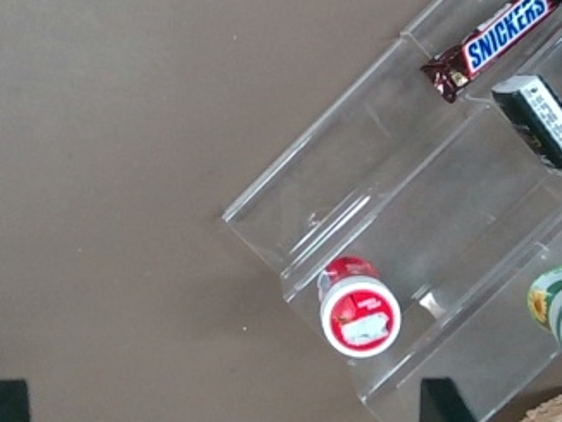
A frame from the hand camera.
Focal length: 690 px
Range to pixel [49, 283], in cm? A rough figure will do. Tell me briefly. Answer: The image puts pixel [49, 283] at a depth of 62 centimeters.
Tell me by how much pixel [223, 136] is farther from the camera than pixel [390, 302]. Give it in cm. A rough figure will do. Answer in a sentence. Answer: From the viewpoint, pixel [223, 136] is farther than pixel [390, 302] by approximately 15 centimeters.
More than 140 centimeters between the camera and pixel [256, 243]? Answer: No.
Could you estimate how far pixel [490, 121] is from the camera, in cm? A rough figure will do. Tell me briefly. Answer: Pixel [490, 121] appears at a camera distance of 60 centimeters.
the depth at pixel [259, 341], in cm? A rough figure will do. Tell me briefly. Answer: The depth of pixel [259, 341] is 63 centimeters.
